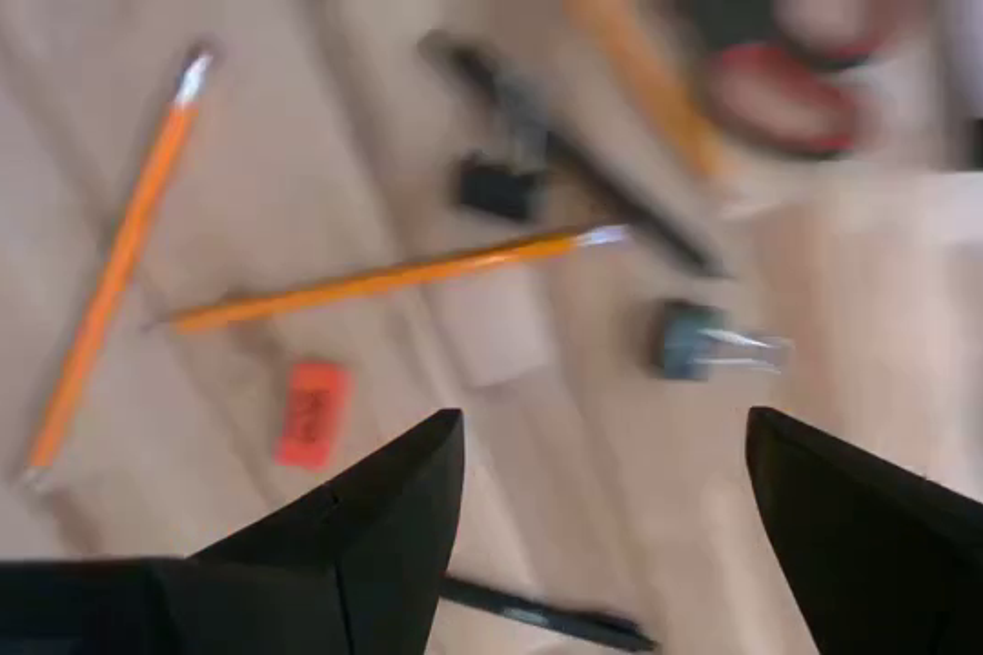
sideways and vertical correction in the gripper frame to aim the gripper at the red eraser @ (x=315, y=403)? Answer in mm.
108 mm left and 54 mm down.

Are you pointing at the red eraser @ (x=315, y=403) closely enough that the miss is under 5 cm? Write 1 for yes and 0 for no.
0

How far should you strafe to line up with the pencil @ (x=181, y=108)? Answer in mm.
139 mm left.

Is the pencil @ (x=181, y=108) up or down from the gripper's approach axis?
Up.

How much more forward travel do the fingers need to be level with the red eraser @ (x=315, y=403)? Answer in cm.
11.3 cm.

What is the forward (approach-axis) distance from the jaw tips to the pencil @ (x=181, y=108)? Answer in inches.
4.6 in.

